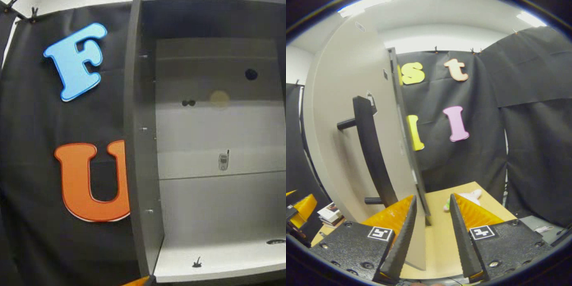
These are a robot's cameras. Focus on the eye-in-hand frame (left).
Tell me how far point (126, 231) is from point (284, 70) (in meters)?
0.753

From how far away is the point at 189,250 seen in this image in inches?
20.15

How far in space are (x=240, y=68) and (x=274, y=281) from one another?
0.705m

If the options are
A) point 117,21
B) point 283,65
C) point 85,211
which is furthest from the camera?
point 117,21

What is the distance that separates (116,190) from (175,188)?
0.839ft

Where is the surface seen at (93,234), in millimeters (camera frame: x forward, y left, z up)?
(852, 189, -345)

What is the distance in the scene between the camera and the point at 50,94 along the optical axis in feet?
3.148

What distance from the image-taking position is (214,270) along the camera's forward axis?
0.377m

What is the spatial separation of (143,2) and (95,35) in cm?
57.2

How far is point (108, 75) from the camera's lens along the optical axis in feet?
3.101

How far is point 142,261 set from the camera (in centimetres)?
38.3

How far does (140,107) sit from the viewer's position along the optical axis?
47.3 centimetres

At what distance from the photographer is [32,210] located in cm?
89.3

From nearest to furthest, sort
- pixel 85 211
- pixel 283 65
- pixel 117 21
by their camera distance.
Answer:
pixel 283 65, pixel 85 211, pixel 117 21

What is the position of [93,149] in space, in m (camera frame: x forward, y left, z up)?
(0.899, 0.173, -0.022)

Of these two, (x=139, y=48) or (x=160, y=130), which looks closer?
(x=139, y=48)

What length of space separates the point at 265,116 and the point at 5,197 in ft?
3.188

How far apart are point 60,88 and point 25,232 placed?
61.1 cm

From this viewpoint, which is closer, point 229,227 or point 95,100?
point 229,227

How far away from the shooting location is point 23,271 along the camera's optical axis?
85.7cm

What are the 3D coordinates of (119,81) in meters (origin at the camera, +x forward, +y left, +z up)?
(0.938, 0.095, 0.249)

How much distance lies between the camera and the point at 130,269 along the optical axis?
0.812 metres

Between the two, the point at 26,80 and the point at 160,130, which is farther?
the point at 26,80
